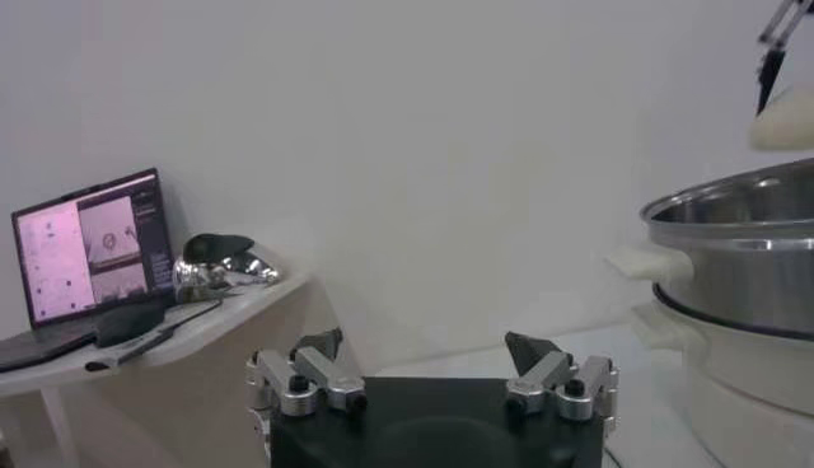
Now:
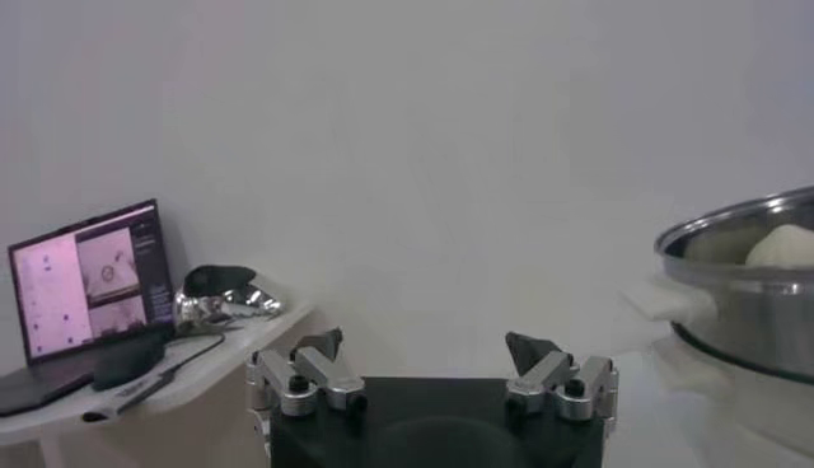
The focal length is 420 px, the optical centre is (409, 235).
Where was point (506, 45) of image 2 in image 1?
[507, 19]
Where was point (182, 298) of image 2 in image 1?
[182, 266]
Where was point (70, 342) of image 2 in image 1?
[73, 307]
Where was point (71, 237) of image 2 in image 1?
[73, 204]
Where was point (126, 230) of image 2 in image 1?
[127, 199]
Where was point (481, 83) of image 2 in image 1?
[481, 57]
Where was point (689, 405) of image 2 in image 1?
[672, 374]
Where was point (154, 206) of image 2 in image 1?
[155, 175]
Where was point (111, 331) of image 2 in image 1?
[113, 297]
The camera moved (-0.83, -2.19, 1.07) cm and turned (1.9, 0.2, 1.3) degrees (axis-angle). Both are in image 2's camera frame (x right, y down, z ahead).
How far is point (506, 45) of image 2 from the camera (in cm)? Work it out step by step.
In image 1: (507, 19)
Lens distortion: small
Without the rotation = (507, 19) rotated by (-1.9, -0.2, -1.3) degrees = (499, 34)
Parallax in y = 34 - 45 = -11 px
Pixels from centre = 34 - 235 = -201 px
Depth = (focal length · move down - pixels from centre · move ahead) / parallax = (420 · (-2.19) - (-201) · 1.07) / (-11) = (-919.8 - (-215.07)) / (-11) = -704.73 / (-11) = 64.1 cm
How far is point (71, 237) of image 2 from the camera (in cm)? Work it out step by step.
In image 1: (73, 204)
Lens distortion: small
Without the rotation = (73, 204) rotated by (-1.9, -0.2, -1.3) degrees = (71, 226)
Parallax in y = 226 - 237 = -11 px
Pixels from centre = 226 - 235 = -9 px
Depth = (focal length · move down - pixels from centre · move ahead) / parallax = (420 · (-2.19) - (-9) · 1.07) / (-11) = (-919.8 - (-9.63)) / (-11) = -910.17 / (-11) = 82.7 cm
